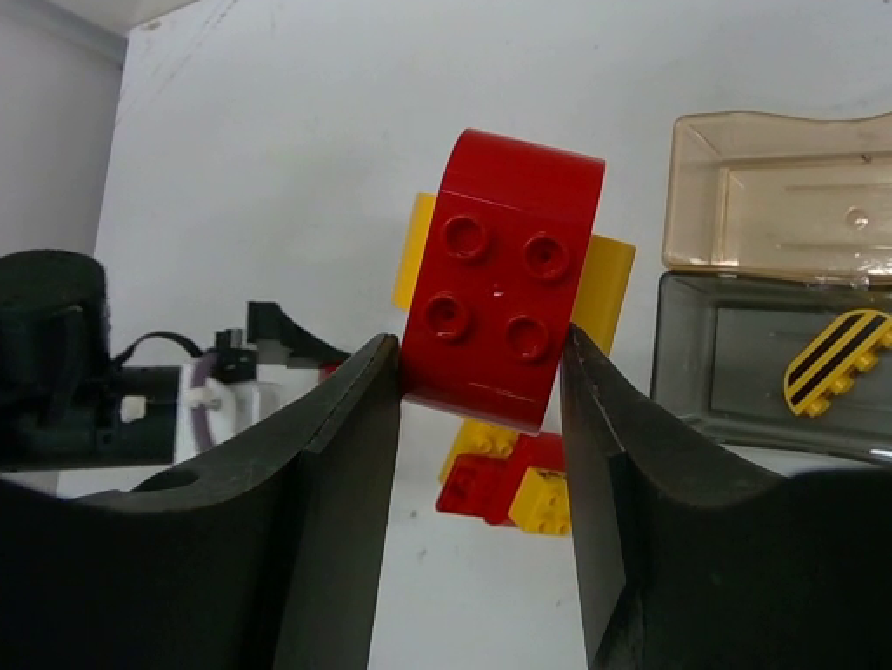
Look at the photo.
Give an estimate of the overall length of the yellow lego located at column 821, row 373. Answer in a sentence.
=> The object referred to as the yellow lego located at column 821, row 373 is roughly 6 cm long.
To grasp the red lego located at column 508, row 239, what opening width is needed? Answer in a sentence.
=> To grasp the red lego located at column 508, row 239, the gripper must open about 3 cm.
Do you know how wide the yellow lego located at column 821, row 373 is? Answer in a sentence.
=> Side to side, the width of the yellow lego located at column 821, row 373 is about 3 cm.
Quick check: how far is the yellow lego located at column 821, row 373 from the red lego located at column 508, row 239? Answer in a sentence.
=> The straight-line distance between the yellow lego located at column 821, row 373 and the red lego located at column 508, row 239 is 25 cm.
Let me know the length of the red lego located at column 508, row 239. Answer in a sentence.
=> The estimate for the length of the red lego located at column 508, row 239 is 6 cm.
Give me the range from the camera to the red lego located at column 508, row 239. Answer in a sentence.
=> From where the picture was taken, the red lego located at column 508, row 239 is about 14 cm away.
